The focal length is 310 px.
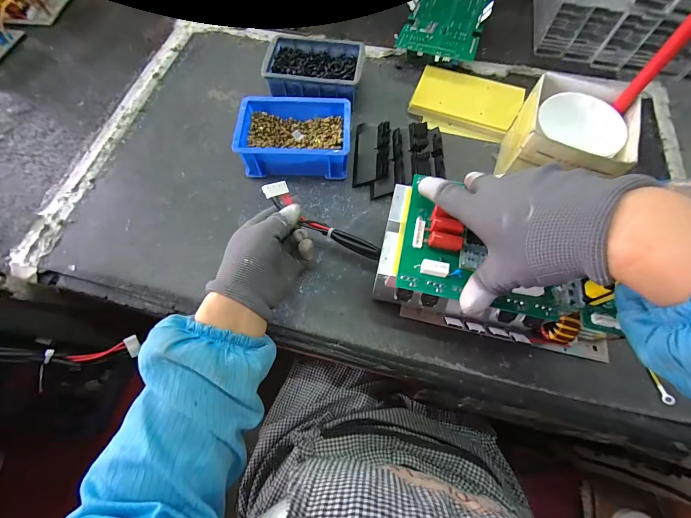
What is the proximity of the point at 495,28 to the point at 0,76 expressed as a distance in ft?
2.967

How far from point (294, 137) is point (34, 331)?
0.479 meters

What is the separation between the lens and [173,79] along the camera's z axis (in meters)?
0.536

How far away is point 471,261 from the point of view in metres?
0.275

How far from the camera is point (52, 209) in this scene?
0.419 meters

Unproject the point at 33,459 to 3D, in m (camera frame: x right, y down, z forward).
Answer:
(-0.795, 0.512, 0.787)

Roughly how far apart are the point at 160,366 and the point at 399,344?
0.229 meters

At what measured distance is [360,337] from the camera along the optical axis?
1.140 feet

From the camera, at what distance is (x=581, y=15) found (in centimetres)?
51.7

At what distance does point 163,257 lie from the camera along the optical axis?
1.276 ft

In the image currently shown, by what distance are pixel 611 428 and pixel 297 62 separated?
2.051 feet

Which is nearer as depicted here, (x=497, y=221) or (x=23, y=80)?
(x=497, y=221)

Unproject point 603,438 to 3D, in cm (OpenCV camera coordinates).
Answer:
(27.2, 18.9, 32.6)

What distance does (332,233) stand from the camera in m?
0.355

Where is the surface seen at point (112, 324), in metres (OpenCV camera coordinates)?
(-0.434, 0.121, 0.573)

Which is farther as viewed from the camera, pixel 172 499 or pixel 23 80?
pixel 23 80

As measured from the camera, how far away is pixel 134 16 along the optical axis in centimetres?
60.6

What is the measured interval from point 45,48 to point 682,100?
114.6cm

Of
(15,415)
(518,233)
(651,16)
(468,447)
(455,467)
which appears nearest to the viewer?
(518,233)

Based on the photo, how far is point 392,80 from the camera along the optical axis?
53.5 centimetres

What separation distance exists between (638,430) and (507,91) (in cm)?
49.2

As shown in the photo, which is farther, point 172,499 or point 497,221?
point 172,499

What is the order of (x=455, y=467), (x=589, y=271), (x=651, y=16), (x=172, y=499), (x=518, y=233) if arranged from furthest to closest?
1. (x=651, y=16)
2. (x=455, y=467)
3. (x=172, y=499)
4. (x=518, y=233)
5. (x=589, y=271)
